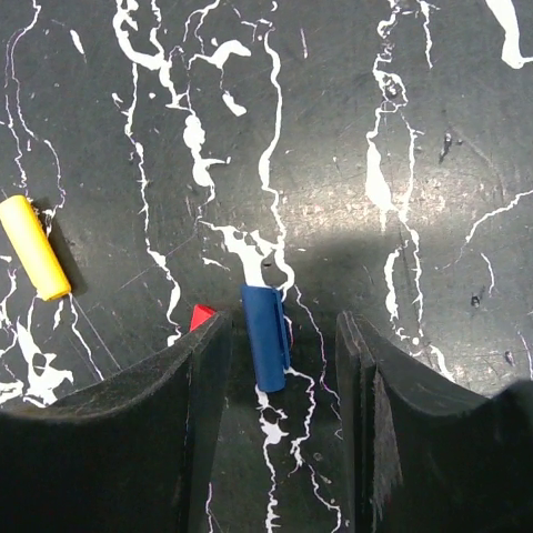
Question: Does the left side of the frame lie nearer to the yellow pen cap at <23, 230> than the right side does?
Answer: yes

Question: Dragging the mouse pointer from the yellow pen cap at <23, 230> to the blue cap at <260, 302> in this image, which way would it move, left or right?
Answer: right

